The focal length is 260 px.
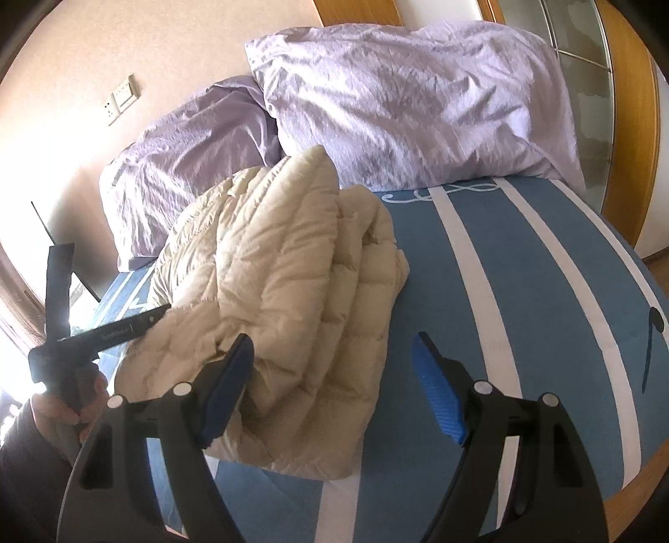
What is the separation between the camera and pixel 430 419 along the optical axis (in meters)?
0.163

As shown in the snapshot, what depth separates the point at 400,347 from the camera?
22.0 centimetres

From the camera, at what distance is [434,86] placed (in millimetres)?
311

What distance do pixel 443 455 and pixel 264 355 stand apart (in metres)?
0.147

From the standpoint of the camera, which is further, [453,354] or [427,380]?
[453,354]

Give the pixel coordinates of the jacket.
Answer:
[284, 301]

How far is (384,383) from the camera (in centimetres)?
20.0

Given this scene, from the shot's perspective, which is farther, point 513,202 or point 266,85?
point 266,85

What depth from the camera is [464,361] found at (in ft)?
0.616

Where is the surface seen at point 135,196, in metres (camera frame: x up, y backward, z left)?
(0.181, -0.458, 0.474)

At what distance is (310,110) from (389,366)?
40.0 cm

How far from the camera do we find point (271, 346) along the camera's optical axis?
0.115 meters

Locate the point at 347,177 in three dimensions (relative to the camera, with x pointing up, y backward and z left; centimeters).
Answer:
(16.2, -41.9, -2.3)

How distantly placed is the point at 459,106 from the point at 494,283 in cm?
30.4

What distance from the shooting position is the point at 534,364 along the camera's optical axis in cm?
15.7

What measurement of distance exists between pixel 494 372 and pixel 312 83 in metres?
0.484

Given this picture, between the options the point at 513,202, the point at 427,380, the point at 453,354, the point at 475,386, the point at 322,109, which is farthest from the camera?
the point at 322,109

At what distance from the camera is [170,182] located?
0.437 meters
